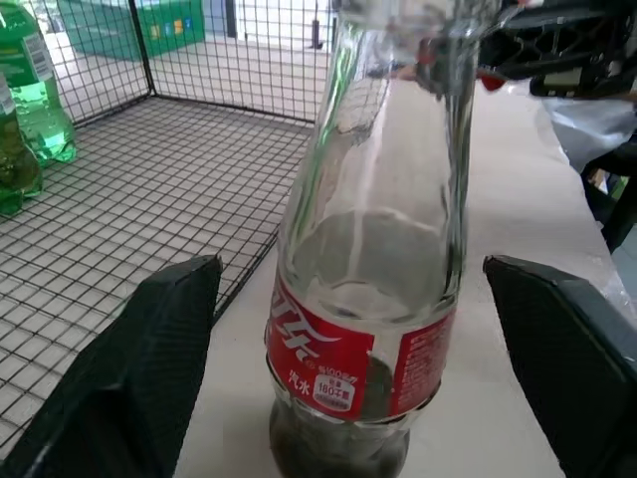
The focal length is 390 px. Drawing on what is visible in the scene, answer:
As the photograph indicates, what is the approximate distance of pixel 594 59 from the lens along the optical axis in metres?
0.18

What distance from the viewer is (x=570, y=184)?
0.36m

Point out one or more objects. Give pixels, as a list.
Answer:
- glass bottle (368, 300)

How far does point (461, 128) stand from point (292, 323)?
0.06m

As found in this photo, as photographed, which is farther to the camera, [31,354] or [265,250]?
[265,250]

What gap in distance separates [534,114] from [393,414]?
19.52 inches

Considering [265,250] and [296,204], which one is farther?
[265,250]

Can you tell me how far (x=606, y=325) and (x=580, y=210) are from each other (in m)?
0.32

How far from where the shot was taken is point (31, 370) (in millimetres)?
189

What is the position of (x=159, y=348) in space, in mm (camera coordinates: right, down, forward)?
(-26, 17, 64)

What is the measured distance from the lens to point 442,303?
0.323 feet

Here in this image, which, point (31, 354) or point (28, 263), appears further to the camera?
point (28, 263)

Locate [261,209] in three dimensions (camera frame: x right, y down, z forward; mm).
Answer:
(-44, -26, 303)

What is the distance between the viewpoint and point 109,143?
38.1cm

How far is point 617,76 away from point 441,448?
18.8 cm

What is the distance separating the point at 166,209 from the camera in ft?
0.98

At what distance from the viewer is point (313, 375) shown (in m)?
0.11

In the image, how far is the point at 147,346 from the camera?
0.06 m
